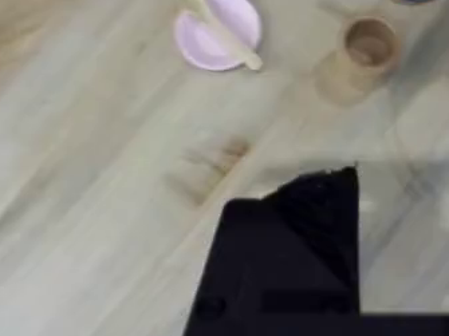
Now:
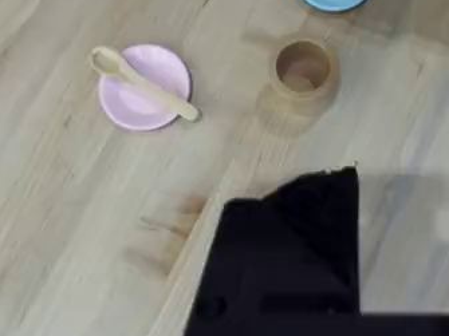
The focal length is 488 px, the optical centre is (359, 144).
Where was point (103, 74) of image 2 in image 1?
[185, 10]
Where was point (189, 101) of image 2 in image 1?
[256, 52]
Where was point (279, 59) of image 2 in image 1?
[348, 31]
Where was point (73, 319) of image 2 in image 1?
[109, 224]
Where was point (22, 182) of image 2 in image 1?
[90, 91]
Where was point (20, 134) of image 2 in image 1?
[98, 48]
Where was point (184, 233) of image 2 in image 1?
[222, 171]
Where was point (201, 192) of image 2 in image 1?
[247, 138]
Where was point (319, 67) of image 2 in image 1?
[382, 47]
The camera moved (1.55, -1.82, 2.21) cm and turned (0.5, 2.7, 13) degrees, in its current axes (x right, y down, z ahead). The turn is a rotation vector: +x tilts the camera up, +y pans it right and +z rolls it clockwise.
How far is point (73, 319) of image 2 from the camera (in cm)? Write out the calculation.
In image 1: (109, 224)
Lens distortion: small
Corrected for the turn = (109, 224) rotated by (-0.5, -2.7, -13) degrees = (105, 289)
Disparity in x = 105 − 73 = 32 px
Pixels from centre = 105 − 359 = -254 px
Depth = (focal length × move right − pixels from centre × move ahead) / disparity = (488 × 1.55 − (-254) × 2.21) / 32 = (756.4 − (-561.34)) / 32 = 1317.74 / 32 = 41.2 cm
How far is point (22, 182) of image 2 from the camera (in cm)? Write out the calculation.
In image 1: (90, 91)
Lens distortion: small
Corrected for the turn = (90, 91) rotated by (-0.5, -2.7, -13) degrees = (55, 160)
Disparity in x = 55 − 22 = 33 px
Pixels from centre = 55 − 359 = -304 px
Depth = (focal length × move right − pixels from centre × move ahead) / disparity = (488 × 1.55 − (-304) × 2.21) / 33 = (756.4 − (-671.84)) / 33 = 1428.24 / 33 = 43.3 cm
